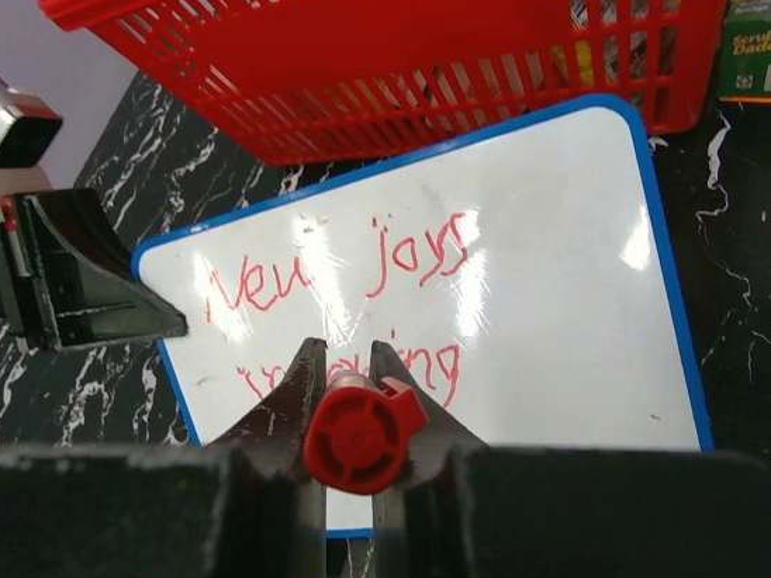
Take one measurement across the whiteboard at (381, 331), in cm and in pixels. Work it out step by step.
Actual size ≈ 30.1 cm
Endpoints: (172, 379), (674, 266)
Apparent size = sqrt((674 - 172)^2 + (379 - 266)^2) = 515 px
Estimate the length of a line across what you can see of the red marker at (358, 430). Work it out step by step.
Actual size ≈ 1.4 cm
Endpoints: (316, 409), (405, 454)
Apparent size = sqrt((405 - 316)^2 + (454 - 409)^2) = 100 px
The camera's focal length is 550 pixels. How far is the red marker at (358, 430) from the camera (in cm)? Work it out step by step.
Depth = focal length * actual size / apparent size = 550 * 1.4 / 100 = 7.7 cm
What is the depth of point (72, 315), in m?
0.35
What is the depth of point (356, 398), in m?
0.08
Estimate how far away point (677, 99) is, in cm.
34.1
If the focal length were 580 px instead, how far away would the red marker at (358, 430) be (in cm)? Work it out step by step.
Depth = focal length * actual size / apparent size = 580 * 1.4 / 100 = 8.1 cm
